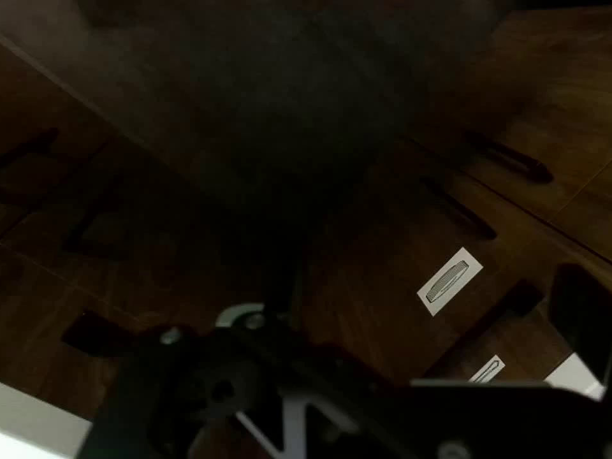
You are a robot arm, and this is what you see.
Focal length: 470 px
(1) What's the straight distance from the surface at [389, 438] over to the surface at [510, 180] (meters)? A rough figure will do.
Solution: 0.66 metres
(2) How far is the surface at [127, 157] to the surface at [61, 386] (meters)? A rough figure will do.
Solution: 0.59 metres
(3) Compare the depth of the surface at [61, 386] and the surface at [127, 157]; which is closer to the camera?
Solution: the surface at [61, 386]
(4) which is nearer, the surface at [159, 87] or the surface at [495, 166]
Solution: the surface at [495, 166]
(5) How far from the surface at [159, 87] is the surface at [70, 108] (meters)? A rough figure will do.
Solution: 0.20 metres
